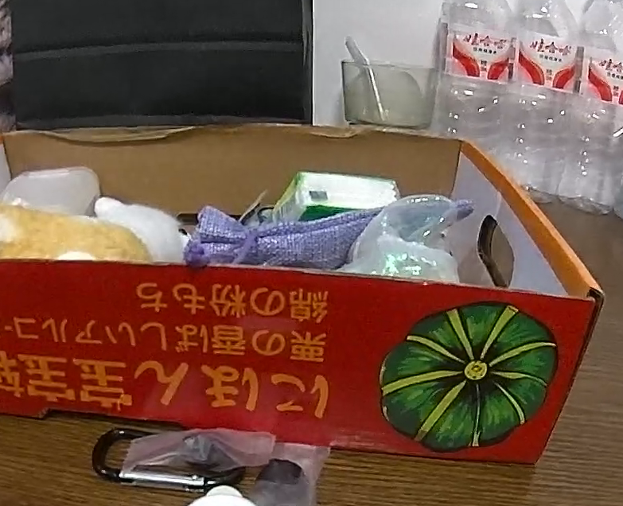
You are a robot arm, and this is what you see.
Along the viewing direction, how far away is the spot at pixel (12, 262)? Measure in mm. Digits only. 176
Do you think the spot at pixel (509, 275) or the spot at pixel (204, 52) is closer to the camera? spot at pixel (509, 275)
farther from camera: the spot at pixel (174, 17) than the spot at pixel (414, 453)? yep
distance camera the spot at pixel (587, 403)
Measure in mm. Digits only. 245
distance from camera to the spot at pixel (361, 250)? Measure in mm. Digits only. 239
